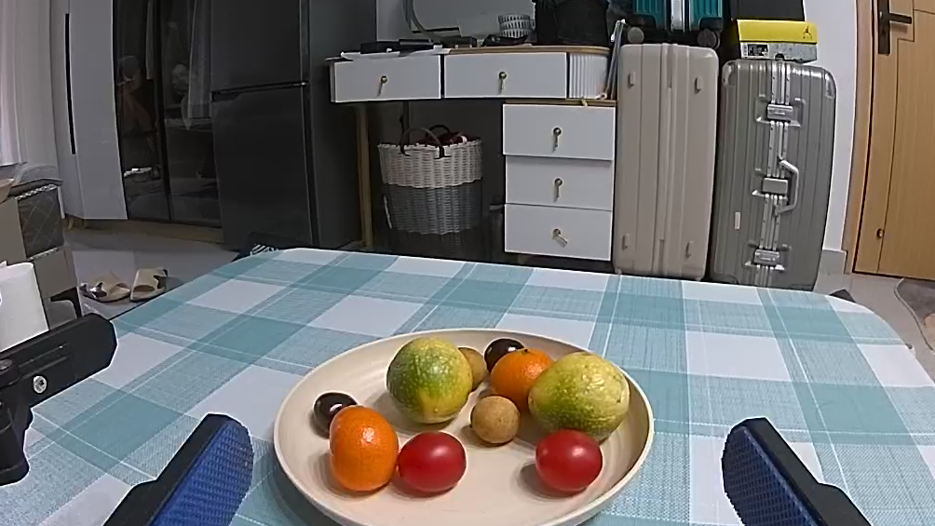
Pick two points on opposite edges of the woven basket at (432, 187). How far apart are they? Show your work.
Actual span ≈ 35.7 cm
Edges: (382, 184), (480, 182)
Span in the image = sqrt((480 - 382)^2 + (184 - 182)^2) = 98 px
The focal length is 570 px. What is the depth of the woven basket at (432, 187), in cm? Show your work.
Distance from the camera = focal length * actual span / span in the image = 570 * 35.7 / 98 = 207.6 cm
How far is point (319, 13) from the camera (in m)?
2.008
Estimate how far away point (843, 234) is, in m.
2.166
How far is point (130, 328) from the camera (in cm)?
47.2
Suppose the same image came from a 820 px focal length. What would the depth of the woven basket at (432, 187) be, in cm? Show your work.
Distance from the camera = focal length * actual span / span in the image = 820 * 35.7 / 98 = 298.7 cm
